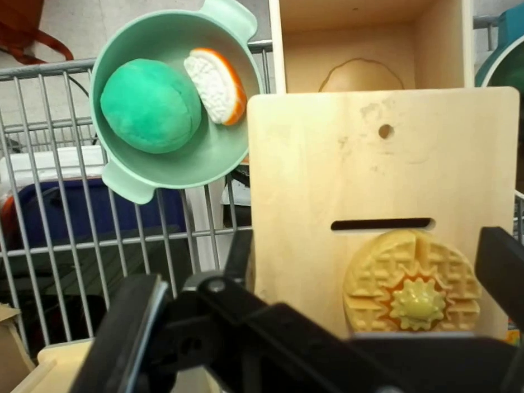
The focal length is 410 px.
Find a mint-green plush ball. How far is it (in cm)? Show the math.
Pixel: (152, 106)
Opposite edges: (111, 76), (191, 136)
Size in pixels = √((191 - 111)² + (136 - 76)²) = 100 px
True size ≈ 6.4 cm
Distance from the camera = focal length × true size / size in pixels = 410 × 6.4 / 100 = 26.2 cm
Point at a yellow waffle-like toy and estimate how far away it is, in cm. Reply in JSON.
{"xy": [373, 279], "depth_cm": 21.7}
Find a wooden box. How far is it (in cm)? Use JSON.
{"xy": [306, 168], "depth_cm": 22.7}
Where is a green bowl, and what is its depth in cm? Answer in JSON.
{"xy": [211, 151], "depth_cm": 31.2}
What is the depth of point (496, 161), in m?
0.228
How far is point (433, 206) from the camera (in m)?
0.231
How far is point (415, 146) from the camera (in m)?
0.226
